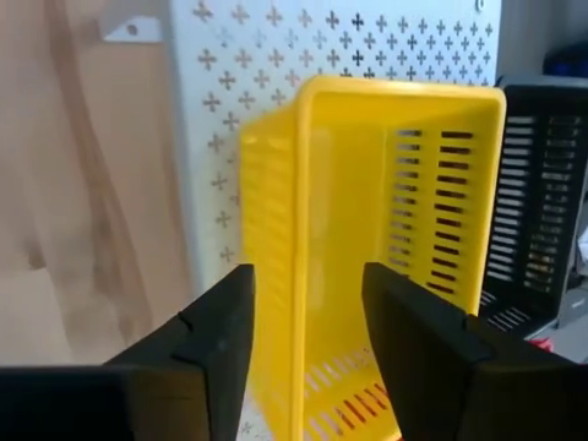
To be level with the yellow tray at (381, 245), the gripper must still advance 0.110 m.
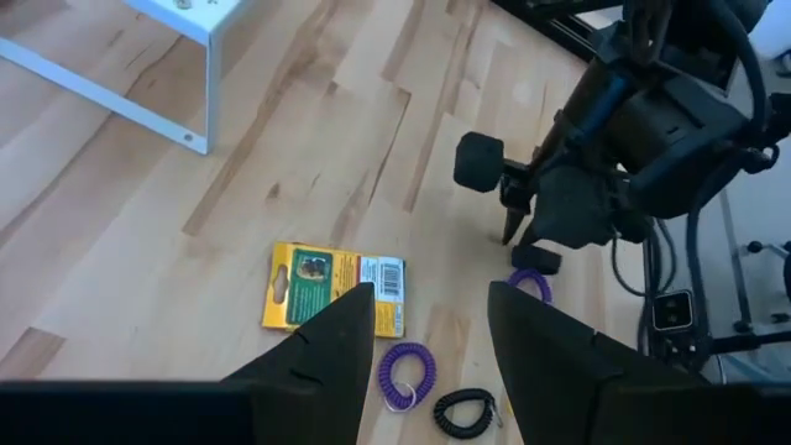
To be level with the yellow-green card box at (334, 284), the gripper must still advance 0.198 m.
